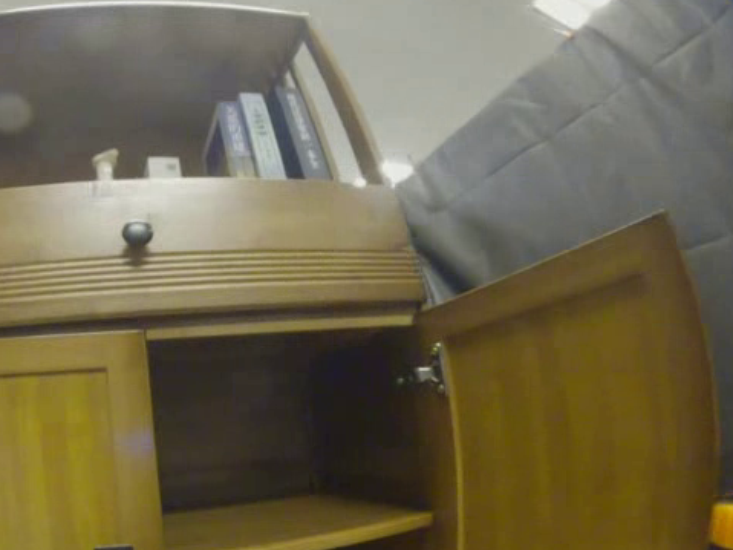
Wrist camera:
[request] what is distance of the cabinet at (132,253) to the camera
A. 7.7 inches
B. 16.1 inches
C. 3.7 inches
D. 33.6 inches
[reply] B.
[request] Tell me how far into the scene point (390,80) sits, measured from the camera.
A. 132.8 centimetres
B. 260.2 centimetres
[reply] B.
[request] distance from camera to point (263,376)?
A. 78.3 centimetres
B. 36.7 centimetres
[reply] A.
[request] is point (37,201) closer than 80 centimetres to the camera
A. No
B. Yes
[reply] B.
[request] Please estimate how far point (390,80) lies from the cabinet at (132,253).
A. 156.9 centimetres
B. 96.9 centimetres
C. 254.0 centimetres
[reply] C.
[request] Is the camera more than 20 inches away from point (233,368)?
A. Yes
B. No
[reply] A.
